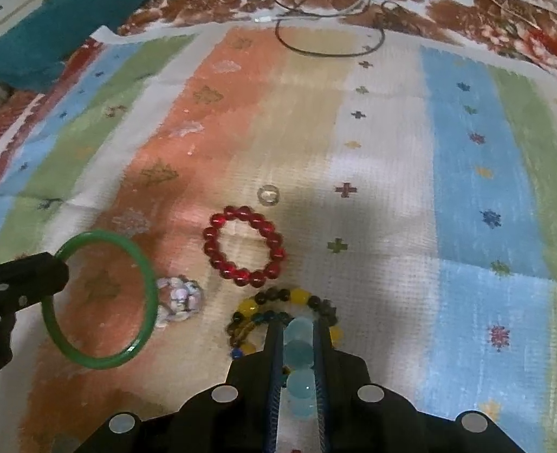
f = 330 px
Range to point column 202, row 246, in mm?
around 279 millimeters

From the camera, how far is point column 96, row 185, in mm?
around 334 millimeters

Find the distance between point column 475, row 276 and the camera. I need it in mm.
around 234 millimeters

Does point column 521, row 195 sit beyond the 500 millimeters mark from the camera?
no

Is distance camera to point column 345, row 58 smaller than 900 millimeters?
yes

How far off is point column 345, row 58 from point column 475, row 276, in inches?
around 13.6 inches

